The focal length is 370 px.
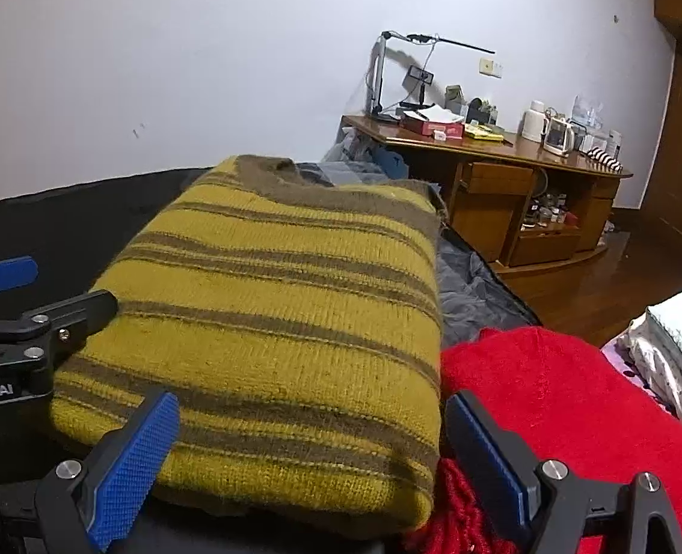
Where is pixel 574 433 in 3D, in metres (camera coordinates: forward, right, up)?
(0.167, 0.134, -0.087)

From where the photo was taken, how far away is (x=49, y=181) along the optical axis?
4.169 ft

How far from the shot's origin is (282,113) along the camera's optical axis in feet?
5.35

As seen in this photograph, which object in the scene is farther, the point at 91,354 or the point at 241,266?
the point at 241,266

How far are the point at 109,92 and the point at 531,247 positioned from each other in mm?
2183

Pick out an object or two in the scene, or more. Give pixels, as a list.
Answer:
- red knit garment [571,442]
- wooden desk [486,179]

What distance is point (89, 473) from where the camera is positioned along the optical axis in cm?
6.0

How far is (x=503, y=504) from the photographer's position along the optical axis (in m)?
0.07

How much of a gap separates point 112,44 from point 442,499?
5.775 ft

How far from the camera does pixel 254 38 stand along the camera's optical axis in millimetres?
1378

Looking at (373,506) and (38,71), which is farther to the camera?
(38,71)

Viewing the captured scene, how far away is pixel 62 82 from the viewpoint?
1.09 meters

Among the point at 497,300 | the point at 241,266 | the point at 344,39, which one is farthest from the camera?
the point at 344,39

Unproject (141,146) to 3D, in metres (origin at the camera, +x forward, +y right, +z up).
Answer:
(1.411, -0.878, 0.586)

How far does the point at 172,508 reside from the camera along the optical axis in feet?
0.47

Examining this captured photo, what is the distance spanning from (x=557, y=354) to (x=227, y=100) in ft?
5.43

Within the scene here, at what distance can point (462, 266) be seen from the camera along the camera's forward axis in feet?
1.21

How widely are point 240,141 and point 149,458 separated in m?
1.73
